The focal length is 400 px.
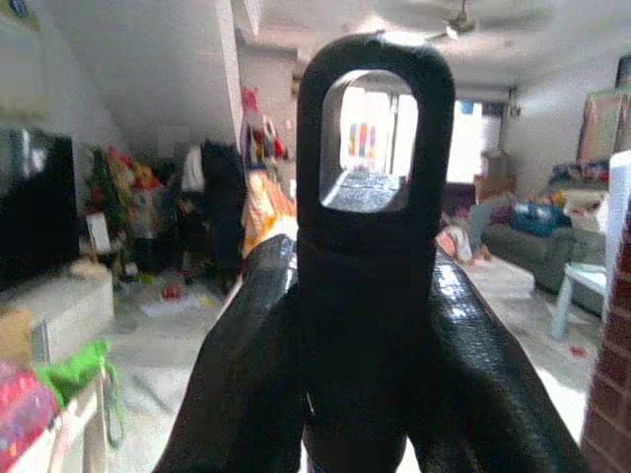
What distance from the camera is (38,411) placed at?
0.783 m

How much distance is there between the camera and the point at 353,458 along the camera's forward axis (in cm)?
7.7

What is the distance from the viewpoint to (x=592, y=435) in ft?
1.920

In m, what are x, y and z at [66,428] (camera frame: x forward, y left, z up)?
(0.850, 0.523, -0.417)

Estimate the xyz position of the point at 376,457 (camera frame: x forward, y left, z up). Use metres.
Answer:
(0.077, -0.012, -0.044)

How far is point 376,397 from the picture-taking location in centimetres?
7.0

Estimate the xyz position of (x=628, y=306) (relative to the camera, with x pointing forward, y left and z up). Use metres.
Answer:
(0.535, -0.423, -0.101)

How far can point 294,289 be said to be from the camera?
71 mm

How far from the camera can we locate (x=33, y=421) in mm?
763

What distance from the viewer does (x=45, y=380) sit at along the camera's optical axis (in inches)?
33.82

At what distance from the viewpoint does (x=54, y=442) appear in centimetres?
81.2

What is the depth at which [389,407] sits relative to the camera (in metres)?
0.071
